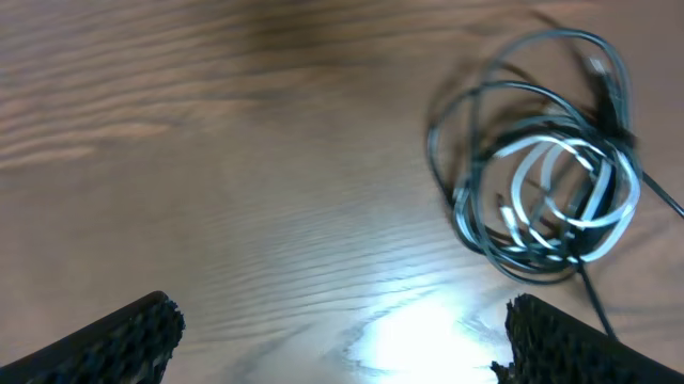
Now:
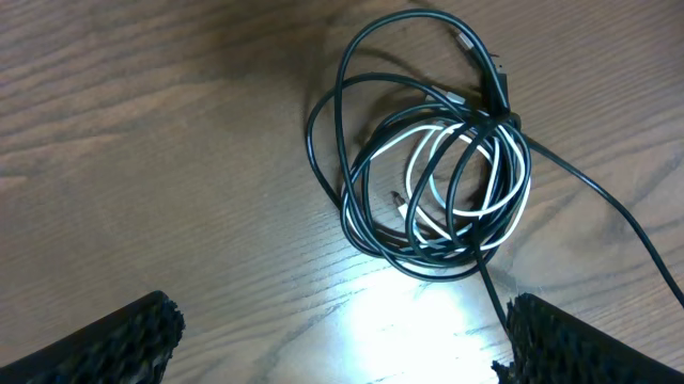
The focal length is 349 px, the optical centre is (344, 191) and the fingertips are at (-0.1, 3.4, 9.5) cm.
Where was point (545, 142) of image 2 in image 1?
[647, 170]
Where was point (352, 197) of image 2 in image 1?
[472, 191]
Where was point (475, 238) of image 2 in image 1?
[577, 249]
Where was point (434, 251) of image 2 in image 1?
[532, 254]
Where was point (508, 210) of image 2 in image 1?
[608, 227]
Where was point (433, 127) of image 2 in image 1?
[550, 139]
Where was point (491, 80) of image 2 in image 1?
[609, 104]
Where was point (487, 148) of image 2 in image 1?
[594, 166]
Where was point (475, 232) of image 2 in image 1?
[575, 241]
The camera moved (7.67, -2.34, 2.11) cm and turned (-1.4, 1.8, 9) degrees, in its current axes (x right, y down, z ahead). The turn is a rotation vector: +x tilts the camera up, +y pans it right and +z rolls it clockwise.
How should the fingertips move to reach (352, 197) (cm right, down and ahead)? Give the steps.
Match in image 1: (472, 191)
Lens distortion: small
Corrected for the turn = (472, 191) rotated by (1.4, -1.8, -9) degrees = (458, 164)
Disparity in x = 458 - 352 = 106 px
Pixels from centre = 458 - 344 = 114 px
Depth = (focal length * move right - pixels from centre * move ahead) / disparity = (349 * 7.67 - 114 * 2.11) / 106 = (2676.83 - 240.54) / 106 = 2436.29 / 106 = 23.0 cm
Right of the camera = (x - centre x) * depth / focal length = (352 - 344) * 23.0 / 349 = 0.5 cm
Down from the camera = (y - centre y) * depth / focal length = (197 - 191) * 23.0 / 349 = 0.4 cm
Offset = (right, down, depth) - fingertips = (0.5, 0.4, 23.0) - (-0.1, 3.4, 9.5) = (0.6, -3.0, 13.5) cm
Between the fingers? no
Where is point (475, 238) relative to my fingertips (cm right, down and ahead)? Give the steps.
Match in image 1: (577, 249)
Lens distortion: small
Corrected for the turn = (577, 249) rotated by (1.4, -1.8, -9) degrees = (566, 204)
Disparity in x = 566 - 475 = 91 px
Pixels from centre = 566 - 344 = 222 px
Depth = (focal length * move right - pixels from centre * move ahead) / disparity = (349 * 7.67 - 222 * 2.11) / 91 = (2676.83 - 468.42) / 91 = 2208.41 / 91 = 24.3 cm
Right of the camera = (x - centre x) * depth / focal length = (475 - 344) * 24.3 / 349 = 9.1 cm
Down from the camera = (y - centre y) * depth / focal length = (238 - 191) * 24.3 / 349 = 3.3 cm
Offset = (right, down, depth) - fingertips = (9.1, 3.3, 24.3) - (-0.1, 3.4, 9.5) = (9.2, -0.1, 14.8) cm
Between the fingers? no
